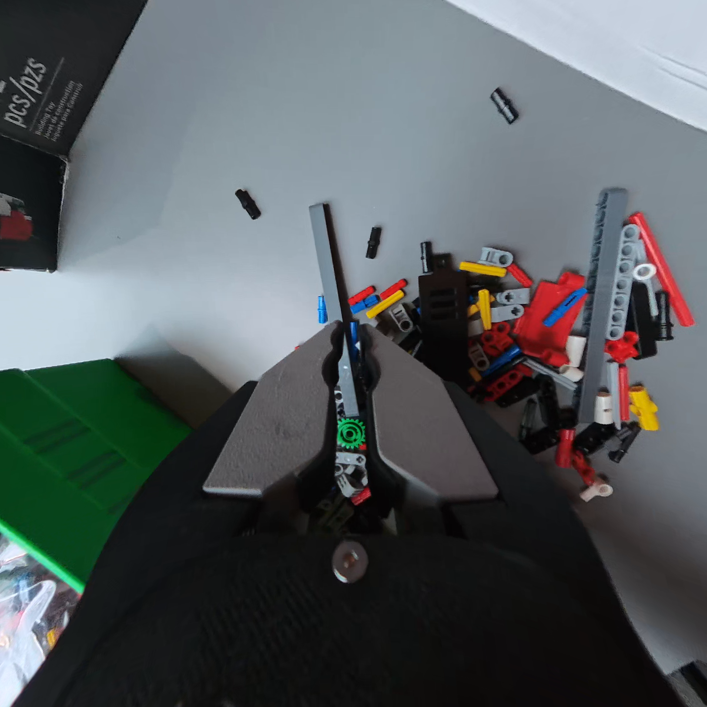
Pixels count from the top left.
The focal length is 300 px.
I'd like the distance from the camera to pixel 588,145. In m, please.

0.143

Estimate the camera's range to pixel 405,426. In m, please.

0.080

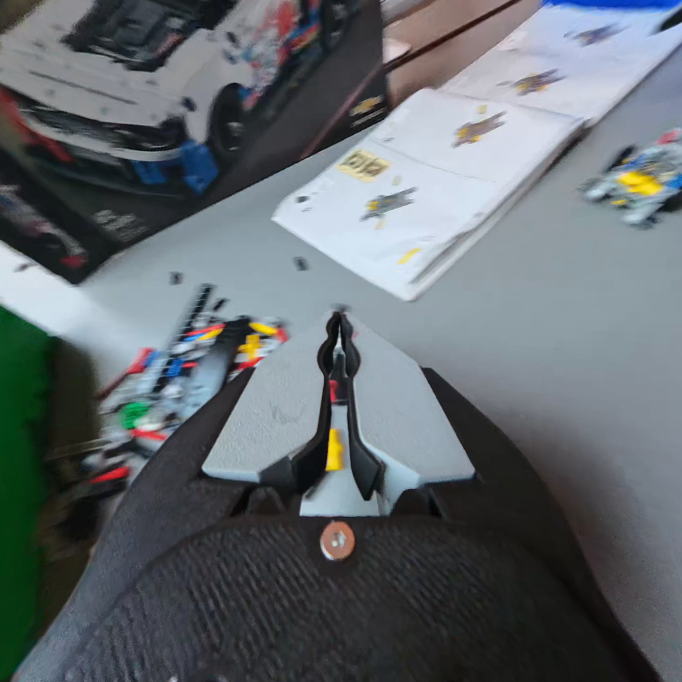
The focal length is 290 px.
I'd like the distance from the camera to pixel 365,142. In m, please.

0.342

Estimate the camera's range to pixel 658,353. In m, please.

0.174

